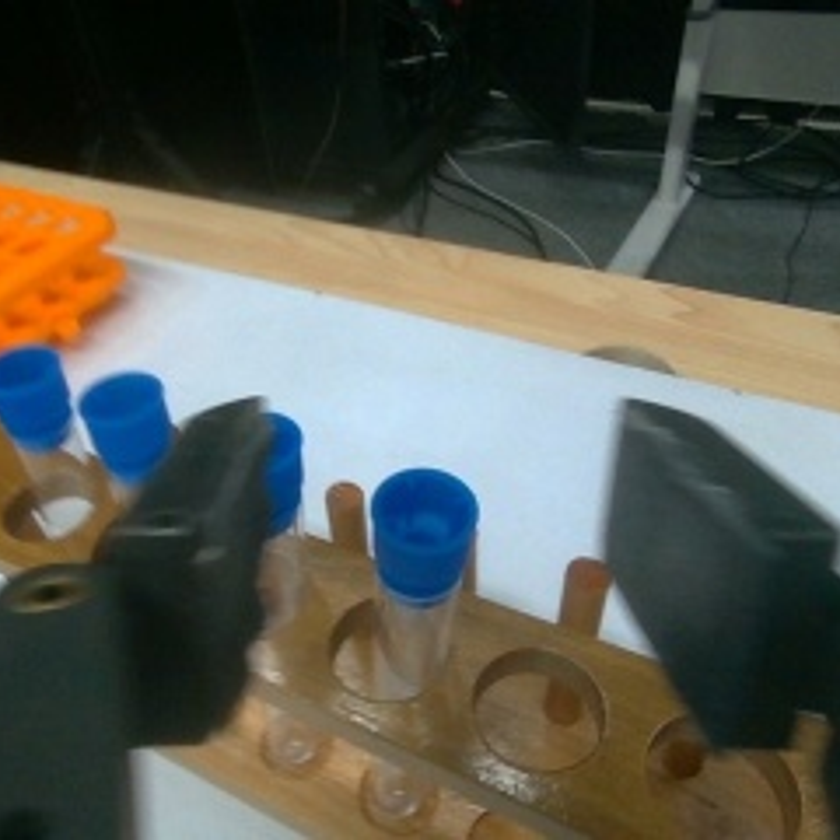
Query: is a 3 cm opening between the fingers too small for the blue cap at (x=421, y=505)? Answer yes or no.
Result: no
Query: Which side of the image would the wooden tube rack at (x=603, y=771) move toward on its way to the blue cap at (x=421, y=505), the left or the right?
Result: left
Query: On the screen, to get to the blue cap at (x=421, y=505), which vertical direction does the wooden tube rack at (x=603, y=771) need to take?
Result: up
